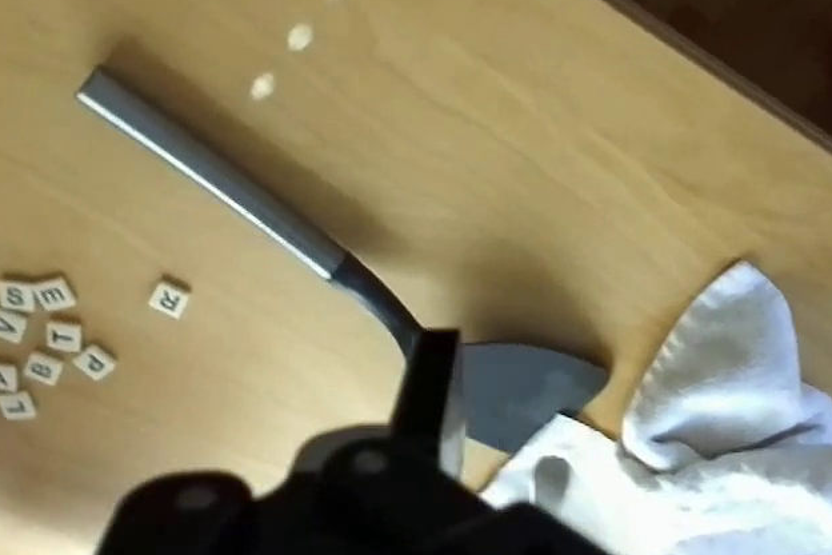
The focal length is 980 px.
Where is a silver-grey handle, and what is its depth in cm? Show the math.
Position in the image: (122, 107)
Edges: (87, 80), (339, 264)
Size in the image = √((339 - 87)² + (264 - 80)²) = 312 px
Actual size ≈ 15.5 cm
Depth = focal length · actual size / size in the image = 980 · 15.5 / 312 = 48.7 cm
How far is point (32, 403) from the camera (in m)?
0.615
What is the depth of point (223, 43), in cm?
49.6
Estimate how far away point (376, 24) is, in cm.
49.2
